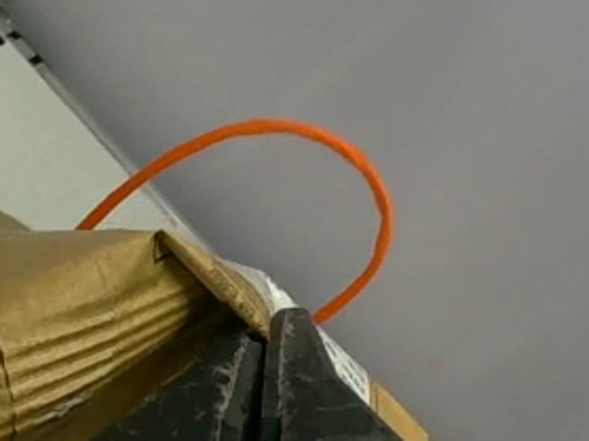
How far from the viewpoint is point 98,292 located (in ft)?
0.470

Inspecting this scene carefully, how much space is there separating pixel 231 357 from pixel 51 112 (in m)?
0.656

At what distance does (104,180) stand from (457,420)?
0.407 meters

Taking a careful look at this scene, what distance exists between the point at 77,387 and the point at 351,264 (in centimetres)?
64.1

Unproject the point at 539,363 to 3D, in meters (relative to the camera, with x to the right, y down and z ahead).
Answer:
(0.222, 0.130, 0.747)

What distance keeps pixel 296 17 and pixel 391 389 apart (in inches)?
14.65

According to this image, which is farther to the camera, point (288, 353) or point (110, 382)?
point (110, 382)

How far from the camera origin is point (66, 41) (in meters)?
0.785

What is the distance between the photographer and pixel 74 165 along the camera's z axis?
70.9cm

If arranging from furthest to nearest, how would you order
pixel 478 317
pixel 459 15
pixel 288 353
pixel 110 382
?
pixel 478 317 > pixel 459 15 > pixel 110 382 > pixel 288 353

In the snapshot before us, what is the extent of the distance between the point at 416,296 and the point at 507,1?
278 millimetres

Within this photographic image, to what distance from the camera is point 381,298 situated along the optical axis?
0.777 m

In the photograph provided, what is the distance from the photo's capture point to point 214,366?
110 millimetres

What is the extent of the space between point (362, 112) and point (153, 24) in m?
0.205

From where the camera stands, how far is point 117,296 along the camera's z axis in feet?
0.475

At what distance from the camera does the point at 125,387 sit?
0.473 feet

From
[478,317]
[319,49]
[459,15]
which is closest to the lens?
[459,15]

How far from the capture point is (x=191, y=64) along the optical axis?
74.4 cm

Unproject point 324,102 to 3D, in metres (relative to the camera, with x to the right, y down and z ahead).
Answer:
(0.025, -0.101, 0.713)

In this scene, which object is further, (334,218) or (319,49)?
(334,218)

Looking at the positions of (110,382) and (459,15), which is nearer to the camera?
(110,382)

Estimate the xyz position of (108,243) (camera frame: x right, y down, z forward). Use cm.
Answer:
(-3.3, 0.4, 14.7)

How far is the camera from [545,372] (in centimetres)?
74.7
